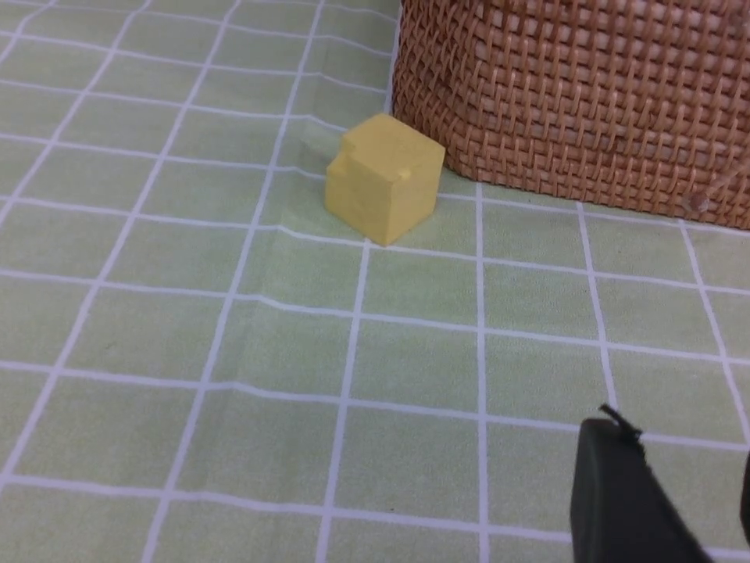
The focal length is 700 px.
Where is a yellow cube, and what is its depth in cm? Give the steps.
Pixel: (383, 176)
Edges: (355, 229), (413, 129)
Apparent size = sqrt((413 - 355)^2 + (229 - 129)^2) = 116 px
True size ≈ 4.8 cm
Depth = focal length * true size / apparent size = 700 * 4.8 / 116 = 29.0 cm
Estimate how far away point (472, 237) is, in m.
0.31
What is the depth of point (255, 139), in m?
0.34
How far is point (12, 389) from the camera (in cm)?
23.0
